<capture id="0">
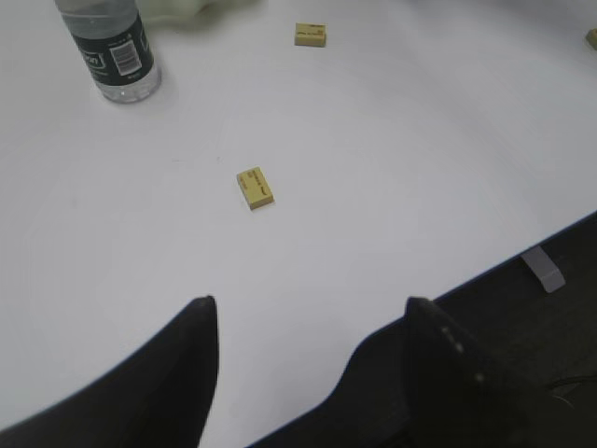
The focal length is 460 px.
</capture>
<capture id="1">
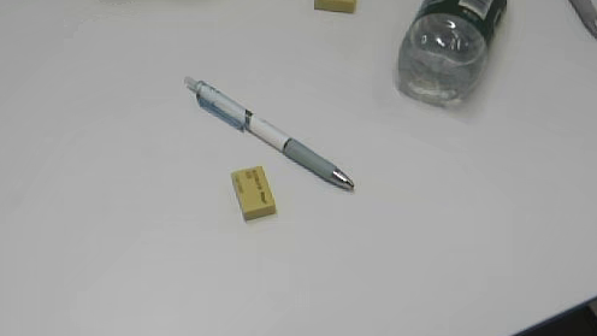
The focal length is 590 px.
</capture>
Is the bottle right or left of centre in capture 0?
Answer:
Left
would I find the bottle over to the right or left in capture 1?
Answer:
Right
